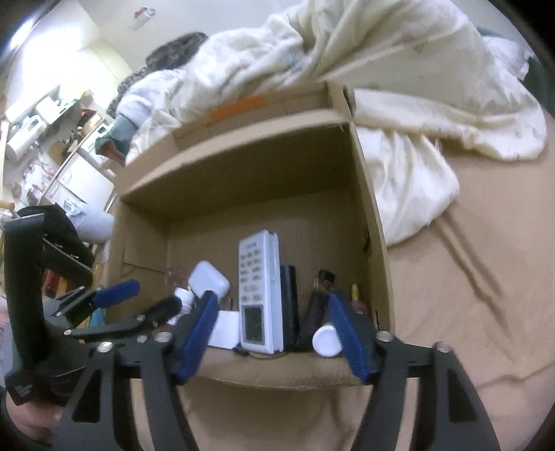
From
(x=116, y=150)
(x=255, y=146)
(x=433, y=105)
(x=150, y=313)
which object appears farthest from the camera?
(x=116, y=150)

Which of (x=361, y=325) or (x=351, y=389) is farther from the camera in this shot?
(x=351, y=389)

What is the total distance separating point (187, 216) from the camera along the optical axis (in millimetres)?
283

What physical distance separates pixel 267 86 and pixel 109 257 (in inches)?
14.50

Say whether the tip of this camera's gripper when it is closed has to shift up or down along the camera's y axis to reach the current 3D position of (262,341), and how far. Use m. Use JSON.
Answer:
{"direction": "down", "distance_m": 0.057}

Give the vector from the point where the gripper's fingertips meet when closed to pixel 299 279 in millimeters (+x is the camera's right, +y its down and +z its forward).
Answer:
(24, 4, 92)

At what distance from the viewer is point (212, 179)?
0.690 ft

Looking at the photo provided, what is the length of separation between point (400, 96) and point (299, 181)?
24.0 centimetres

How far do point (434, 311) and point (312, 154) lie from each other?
193 millimetres

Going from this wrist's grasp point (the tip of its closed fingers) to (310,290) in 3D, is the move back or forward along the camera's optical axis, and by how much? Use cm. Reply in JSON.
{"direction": "forward", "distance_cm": 8.4}

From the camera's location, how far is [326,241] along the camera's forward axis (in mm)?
227

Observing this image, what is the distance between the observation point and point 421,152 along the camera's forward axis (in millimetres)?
211

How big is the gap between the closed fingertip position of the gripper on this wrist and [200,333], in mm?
57

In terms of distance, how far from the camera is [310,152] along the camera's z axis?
6.97 inches

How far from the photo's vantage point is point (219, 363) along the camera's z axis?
0.512 feet

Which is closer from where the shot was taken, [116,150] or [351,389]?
[351,389]

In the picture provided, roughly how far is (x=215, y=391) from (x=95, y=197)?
2.77m

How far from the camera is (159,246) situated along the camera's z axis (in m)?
0.28

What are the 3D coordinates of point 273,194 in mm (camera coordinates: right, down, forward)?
(-2, -54, 244)

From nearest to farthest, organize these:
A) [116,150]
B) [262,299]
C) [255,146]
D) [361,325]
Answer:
[361,325], [255,146], [262,299], [116,150]

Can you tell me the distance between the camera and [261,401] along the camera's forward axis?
0.17 meters

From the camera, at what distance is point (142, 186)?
0.676ft

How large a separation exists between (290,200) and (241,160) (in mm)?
85

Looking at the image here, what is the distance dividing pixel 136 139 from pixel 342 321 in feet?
1.74

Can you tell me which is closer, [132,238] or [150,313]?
[150,313]

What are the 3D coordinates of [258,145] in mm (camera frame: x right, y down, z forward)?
(-15, -81, 170)

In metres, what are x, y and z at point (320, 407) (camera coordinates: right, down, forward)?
(0.042, 0.158, 0.155)
